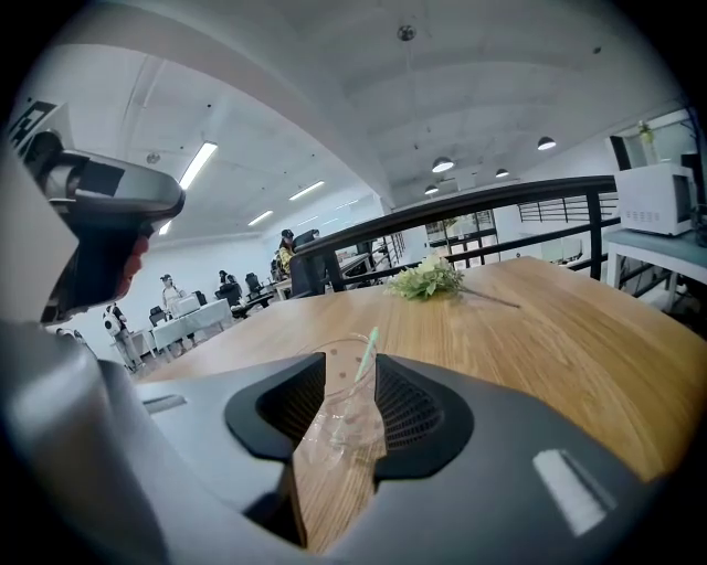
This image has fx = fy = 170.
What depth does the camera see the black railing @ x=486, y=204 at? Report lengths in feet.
approx. 1.7 ft

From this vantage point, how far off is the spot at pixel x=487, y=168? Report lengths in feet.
approx. 15.2 ft

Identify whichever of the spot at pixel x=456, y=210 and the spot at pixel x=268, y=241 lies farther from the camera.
the spot at pixel x=268, y=241

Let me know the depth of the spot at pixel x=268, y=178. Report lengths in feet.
approx. 13.8 ft

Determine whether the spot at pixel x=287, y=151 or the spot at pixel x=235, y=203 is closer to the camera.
the spot at pixel x=287, y=151

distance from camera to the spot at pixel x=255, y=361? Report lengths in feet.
approx. 1.1 ft

